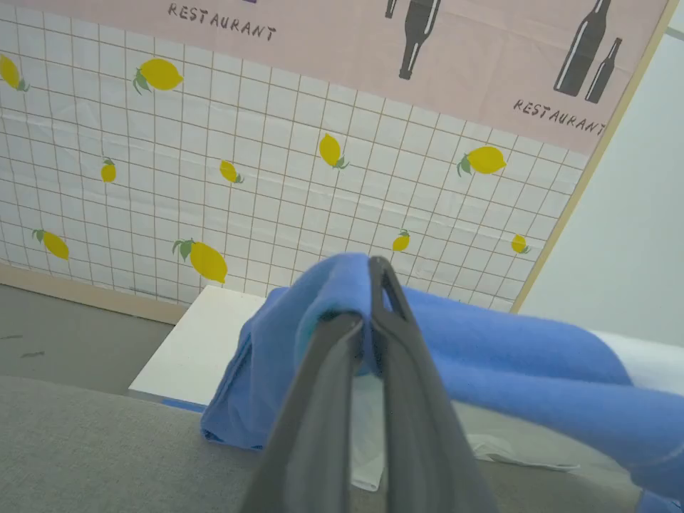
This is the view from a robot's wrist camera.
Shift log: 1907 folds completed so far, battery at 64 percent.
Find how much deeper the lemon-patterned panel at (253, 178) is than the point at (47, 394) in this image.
around 0.379 m
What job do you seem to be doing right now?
Picking up or folding cloth
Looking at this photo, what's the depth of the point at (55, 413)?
around 0.285 m
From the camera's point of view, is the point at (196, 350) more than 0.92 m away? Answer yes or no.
no
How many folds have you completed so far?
1907 folds
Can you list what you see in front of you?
I see blue and white fabric, a flat white object, a grey surface, my gripper, and a backdrop printed with lemons and bottles.
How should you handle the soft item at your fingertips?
Keep a firm pinch on it and move slowly so it doesn't slip or bunch up.
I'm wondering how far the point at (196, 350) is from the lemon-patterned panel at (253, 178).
around 0.337 m
